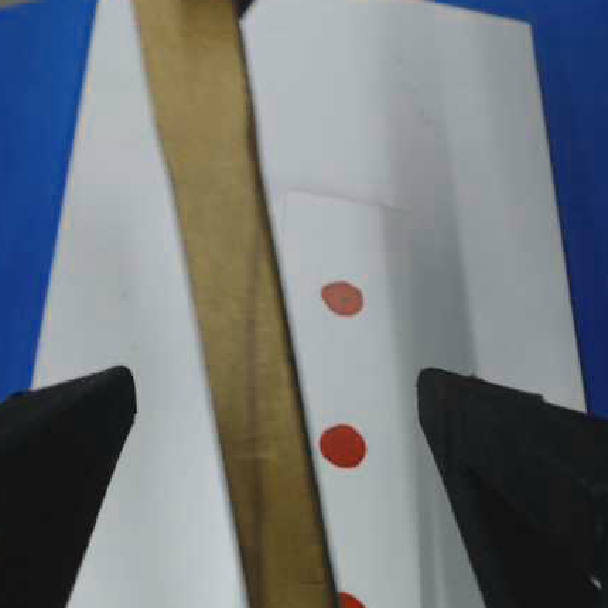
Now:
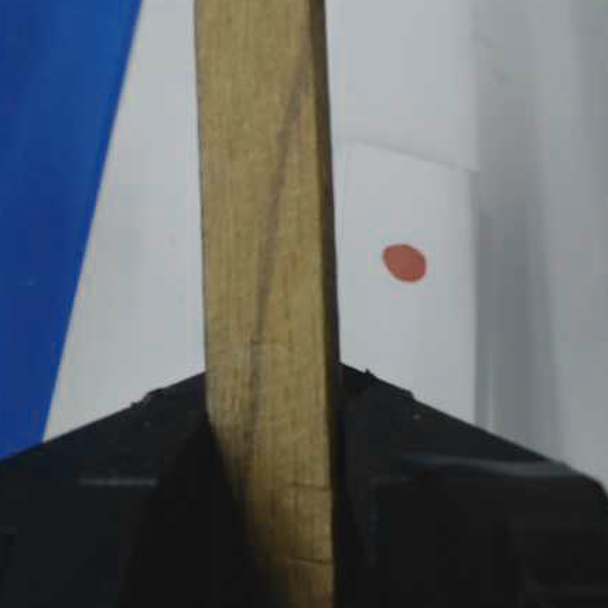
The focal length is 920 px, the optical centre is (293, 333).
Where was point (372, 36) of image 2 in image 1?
[302, 91]
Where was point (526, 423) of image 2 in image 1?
hidden
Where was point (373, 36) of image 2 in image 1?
[304, 91]
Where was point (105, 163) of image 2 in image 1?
[59, 227]
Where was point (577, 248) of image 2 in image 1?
[506, 272]
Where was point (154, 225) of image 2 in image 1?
[108, 281]
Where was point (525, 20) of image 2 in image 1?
[445, 65]
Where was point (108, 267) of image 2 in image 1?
[66, 323]
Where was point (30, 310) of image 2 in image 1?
out of view
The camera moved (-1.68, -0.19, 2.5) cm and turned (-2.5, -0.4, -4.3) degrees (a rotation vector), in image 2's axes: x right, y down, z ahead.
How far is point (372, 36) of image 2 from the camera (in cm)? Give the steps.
Same point in image 1: (302, 91)
Lens distortion: small
With the camera's turn undone = (302, 91) rotated by (2.5, 0.4, 4.3) degrees = (328, 49)
Parallax in x = 328 − 372 = -44 px
Pixels from centre = 328 − 293 = 35 px
Depth = (focal length × move right − pixels from centre × move ahead) ÷ parallax = (920 × (-1.68) − 35 × 2.5) ÷ (-44) = (-1545.6 − 87.5) ÷ (-44) = -1633.1 ÷ (-44) = 37.1 cm
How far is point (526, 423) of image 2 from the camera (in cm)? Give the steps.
Same point in image 1: hidden, so can't triangulate
Estimated depth ≈ 32.8 cm
